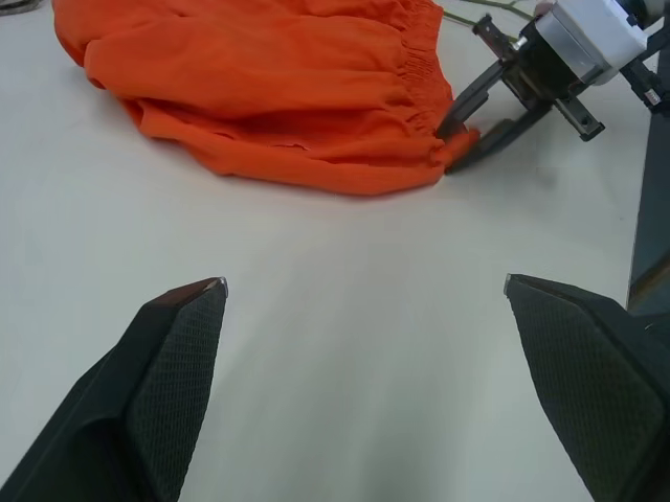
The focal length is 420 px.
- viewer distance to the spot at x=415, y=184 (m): 0.261
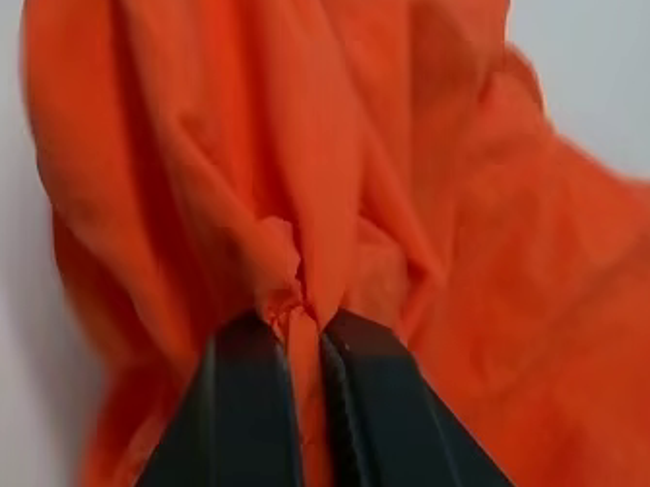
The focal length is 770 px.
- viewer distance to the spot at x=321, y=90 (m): 0.114
